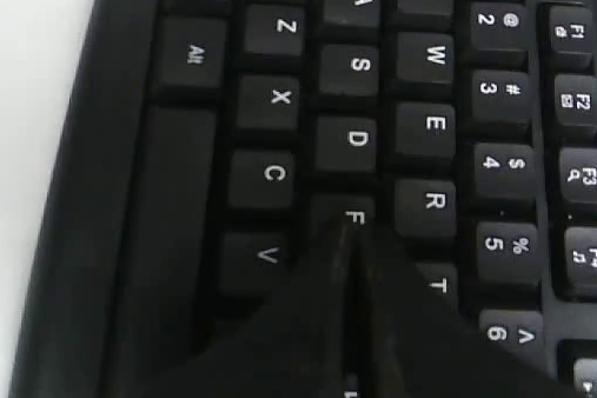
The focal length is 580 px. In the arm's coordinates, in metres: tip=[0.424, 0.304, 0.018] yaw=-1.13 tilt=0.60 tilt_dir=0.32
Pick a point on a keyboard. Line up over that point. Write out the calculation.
Keyboard: at (392, 53)
Where the gripper would land: (349, 291)
Error right in the picture: about 0.011 m
Error up in the picture: about 0.058 m
Picture right, in the arm's axes = (cos(yaw), sin(yaw)) = (cos(-1.13), sin(-1.13)) = (0.427, -0.904)
Picture up, in the arm's axes = (-sin(yaw), cos(yaw)) = (0.904, 0.427)
Move = error right * picture right + error up * picture up = 0.011 * (0.427, -0.904) + 0.058 * (0.904, 0.427) = (0.057, 0.015) m
Goal = tip + move = (0.424, 0.304) + (0.057, 0.015) = (0.481, 0.319) m
Distance to move = sqrt(0.057^2 + 0.015^2) = 0.059 m
Lined up to begin with (within 0.02 m)? 0.059 >= 0.02, so no
